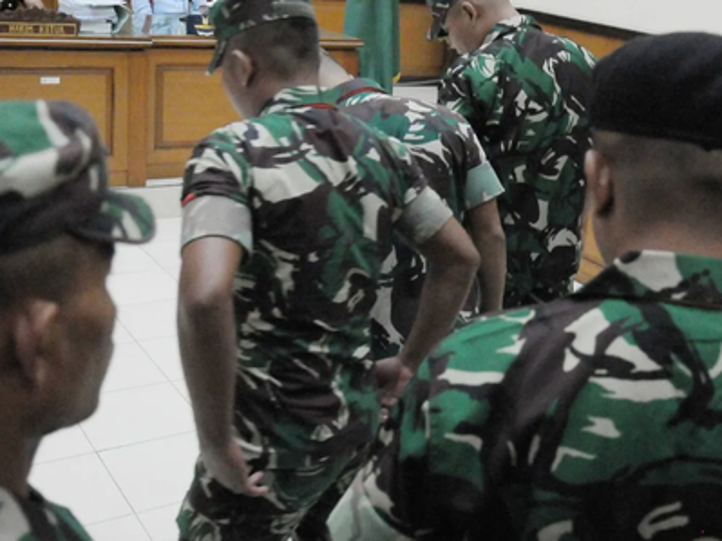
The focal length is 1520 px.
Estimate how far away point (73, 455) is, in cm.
402.1
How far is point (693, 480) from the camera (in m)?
1.79
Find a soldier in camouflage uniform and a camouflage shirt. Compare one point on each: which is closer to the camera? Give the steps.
Soldier in camouflage uniform: at (522, 125), depth ≈ 345.6 cm
Camouflage shirt: at (306, 261), depth ≈ 253.7 cm
Compare the depths: 253.7 < 345.6
Closer to the camera: camouflage shirt
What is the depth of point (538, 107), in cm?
345.0
